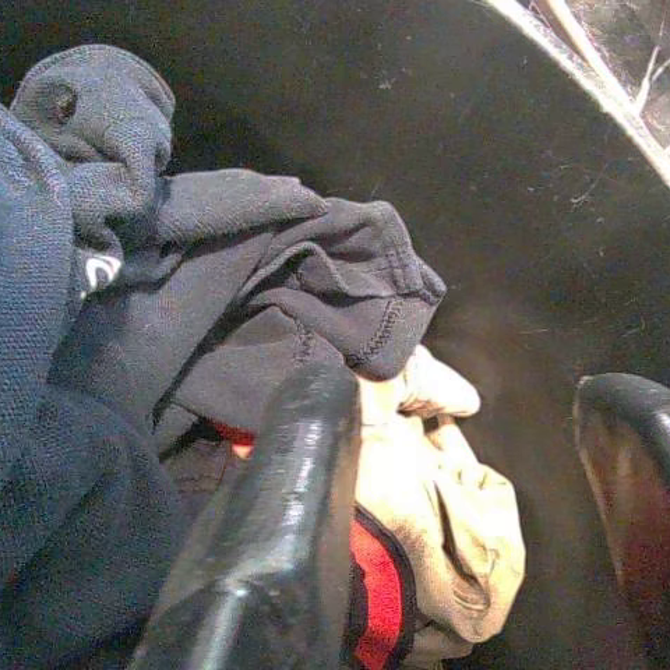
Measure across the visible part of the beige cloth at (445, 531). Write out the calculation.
Actual span ≈ 12.2 cm
Opposite edges: (401, 375), (476, 640)
Span in the image = √((476 - 401)² + (640 - 375)²) = 275 px
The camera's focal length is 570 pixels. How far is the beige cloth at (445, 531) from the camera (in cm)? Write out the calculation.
Depth = focal length · actual span / span in the image = 570 · 12.2 / 275 = 25.3 cm
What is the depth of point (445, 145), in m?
0.246
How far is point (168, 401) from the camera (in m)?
0.206
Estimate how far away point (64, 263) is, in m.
0.118
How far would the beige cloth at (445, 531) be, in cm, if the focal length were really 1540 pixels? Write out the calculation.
Depth = focal length · actual span / span in the image = 1540 · 12.2 / 275 = 68.3 cm
